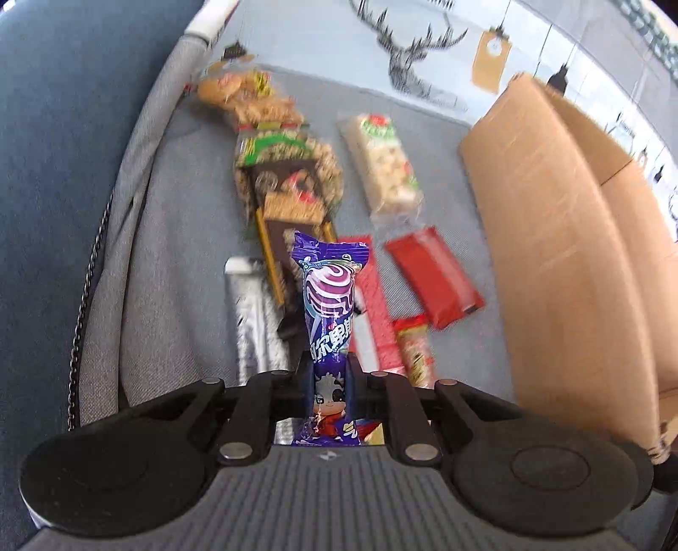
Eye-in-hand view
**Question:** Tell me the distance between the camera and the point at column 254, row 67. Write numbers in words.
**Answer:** two hundred eighty-three millimetres

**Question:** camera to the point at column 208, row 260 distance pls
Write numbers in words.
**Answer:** one hundred ninety-four millimetres

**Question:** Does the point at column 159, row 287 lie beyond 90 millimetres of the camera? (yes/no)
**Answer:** yes

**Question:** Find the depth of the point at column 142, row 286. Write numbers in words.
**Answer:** one hundred sixty millimetres

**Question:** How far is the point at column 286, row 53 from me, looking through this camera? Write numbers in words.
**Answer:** three hundred eighteen millimetres

